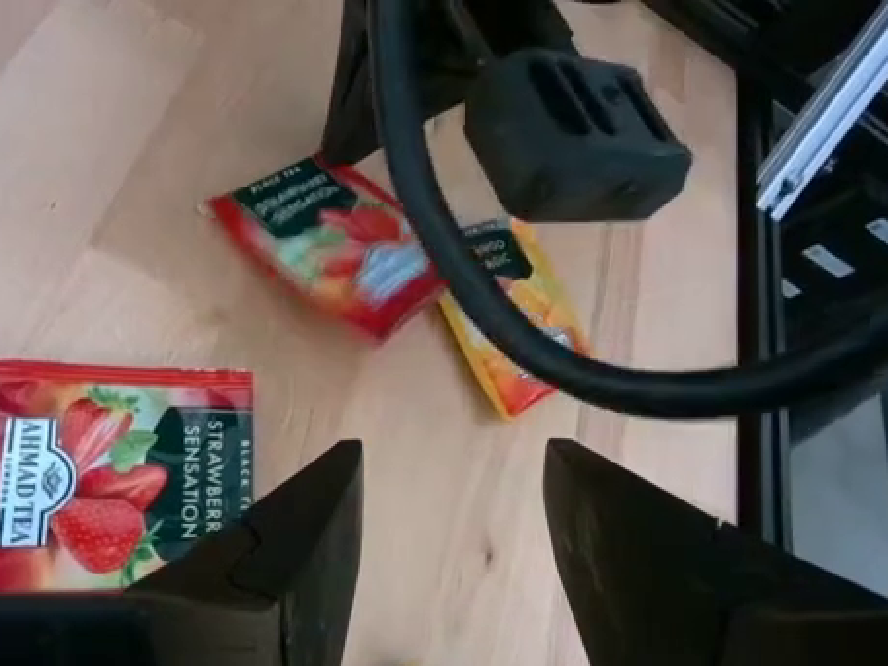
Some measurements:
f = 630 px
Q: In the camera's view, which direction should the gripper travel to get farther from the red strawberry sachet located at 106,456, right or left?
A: right
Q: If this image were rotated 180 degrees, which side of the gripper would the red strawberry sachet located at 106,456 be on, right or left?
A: right
